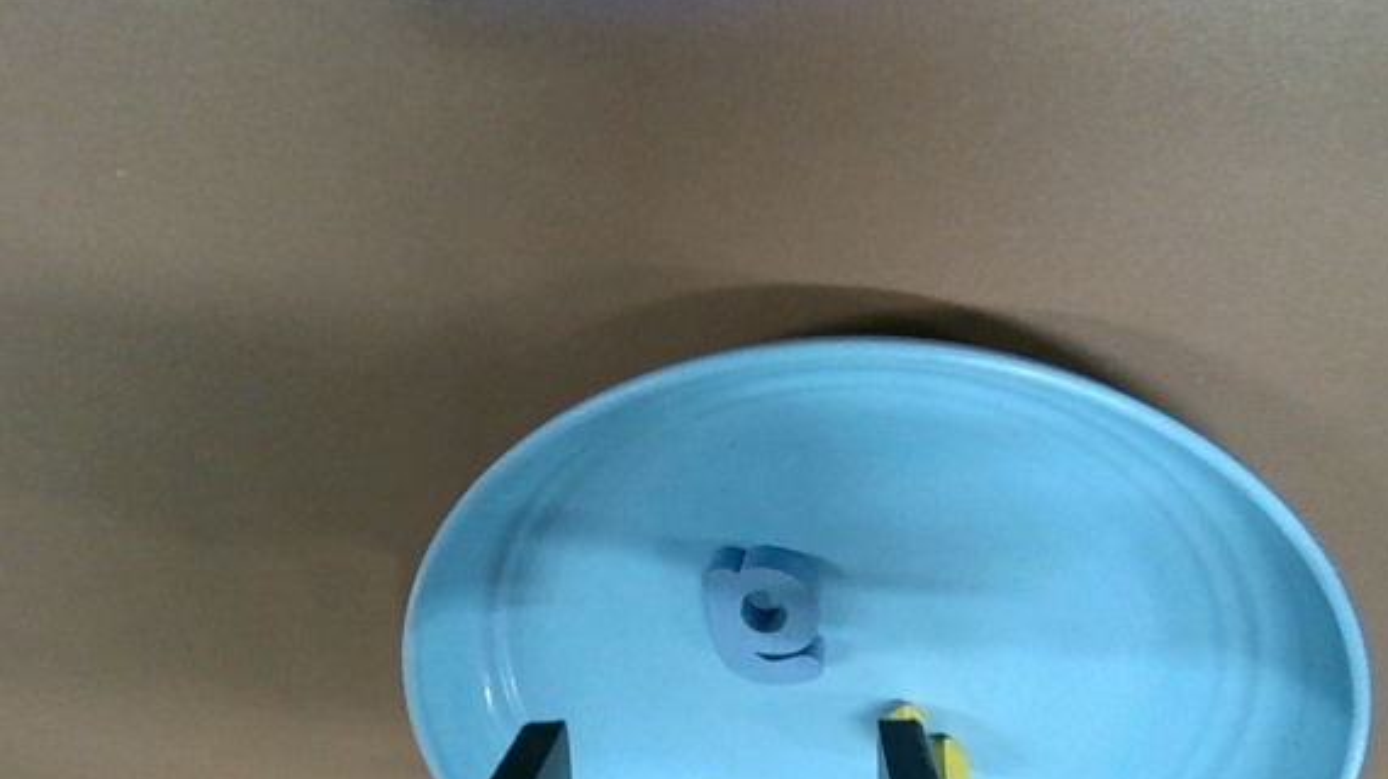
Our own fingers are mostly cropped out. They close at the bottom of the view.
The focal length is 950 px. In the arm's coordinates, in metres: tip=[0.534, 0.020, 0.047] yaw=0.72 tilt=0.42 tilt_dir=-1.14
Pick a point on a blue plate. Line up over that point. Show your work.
Blue plate: pixel (1048, 565)
Where the gripper would land: (755, 606)
Gap right in the picture ≈ 0.059 m
Gap up in the picture ≈ 0.012 m
Picture right, in the arm's axes = (cos(yaw), sin(yaw)) = (cos(0.72), sin(0.72)) = (0.752, 0.659)
Picture up, in the arm's axes = (-sin(yaw), cos(yaw)) = (-0.659, 0.752)
Move = gap right × picture right + gap up × picture up = 0.059 × (0.752, 0.659) + 0.012 × (-0.659, 0.752) = (0.036, 0.048) m
Target = tip + move = (0.534, 0.020) + (0.036, 0.048) = (0.570, 0.068) m
Length of the move = √(0.036² + 0.048²) = 0.060 m
Lined up before the move (within 0.02 m)? 0.060 ≥ 0.02, so no
